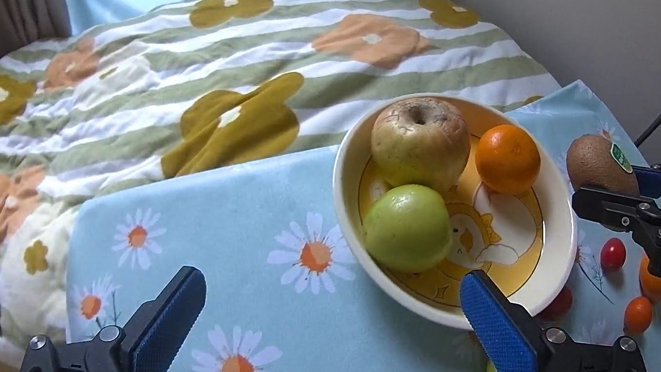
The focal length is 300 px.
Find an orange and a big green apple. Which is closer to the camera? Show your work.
Orange: at (506, 154), depth ≈ 20.2 cm
Big green apple: at (408, 225), depth ≈ 16.2 cm
Depths: 16.2 < 20.2
Closer: big green apple
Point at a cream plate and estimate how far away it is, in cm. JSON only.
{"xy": [522, 240], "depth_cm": 20.6}
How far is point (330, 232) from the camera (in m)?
0.216
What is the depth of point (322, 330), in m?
0.176
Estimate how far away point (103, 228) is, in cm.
20.3
